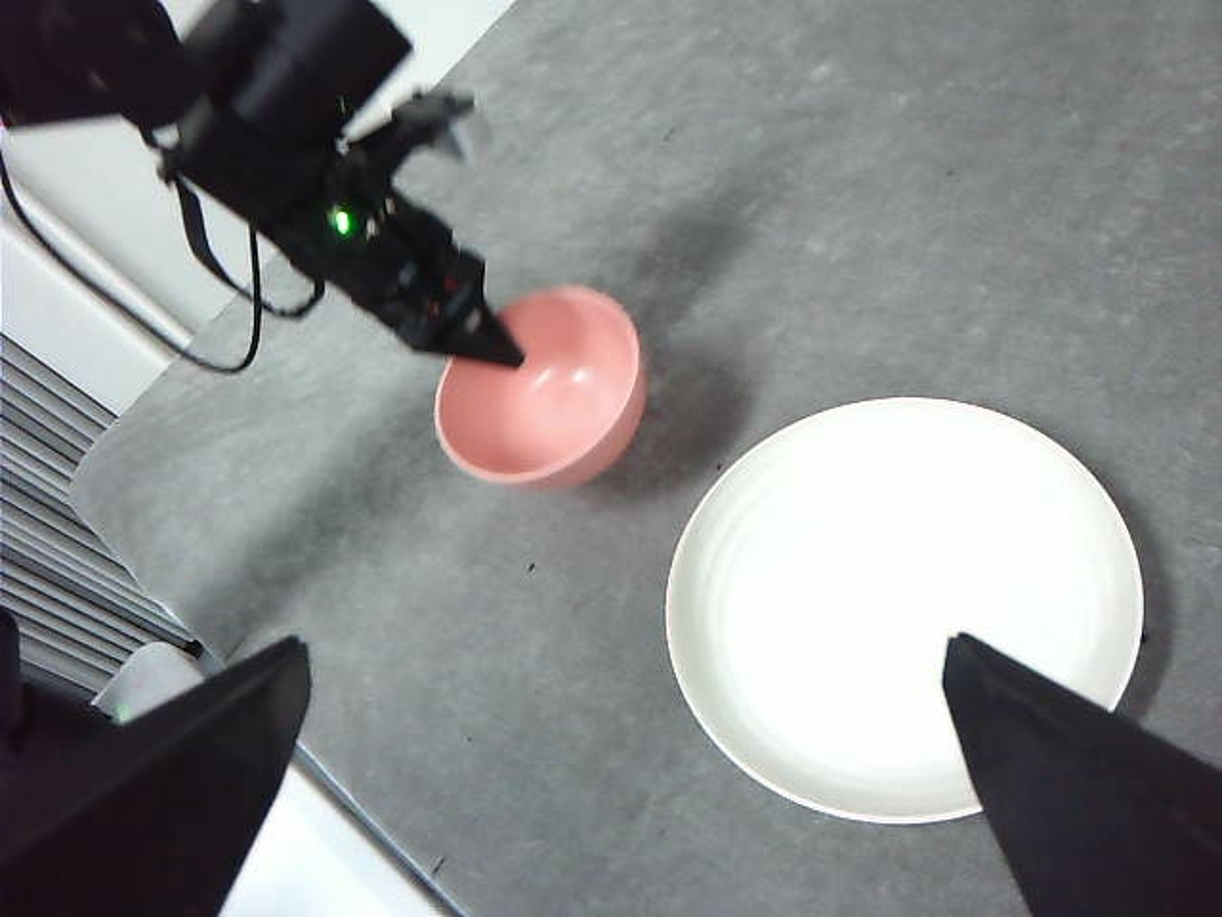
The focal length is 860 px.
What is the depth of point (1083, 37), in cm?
55.8
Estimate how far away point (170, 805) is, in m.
0.092
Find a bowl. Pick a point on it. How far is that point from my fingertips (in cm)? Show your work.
Where the fingertips would meet: at (633, 662), depth ≈ 12.3 cm
Bowl: at (539, 388), depth ≈ 53.1 cm
Forward = object depth - fingertip depth = 53.1 - 12.3 = 40.8 cm
Right of the fingertips ≈ -5.5 cm
Down from the fingertips ≈ -7.1 cm
Straight-line distance = √(forward² + right² + down²) = √(40.8² + (-5.5)² + (-7.1)²) = 41.8 cm
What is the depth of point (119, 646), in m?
1.441
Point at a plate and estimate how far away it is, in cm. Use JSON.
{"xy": [907, 604], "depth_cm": 39.6}
